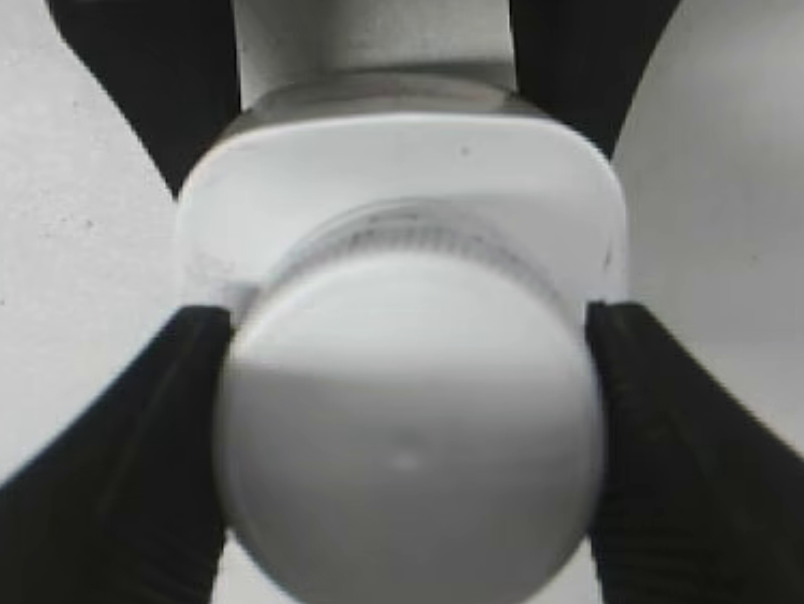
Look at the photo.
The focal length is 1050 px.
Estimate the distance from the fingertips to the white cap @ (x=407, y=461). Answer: That's about 0.024 m.
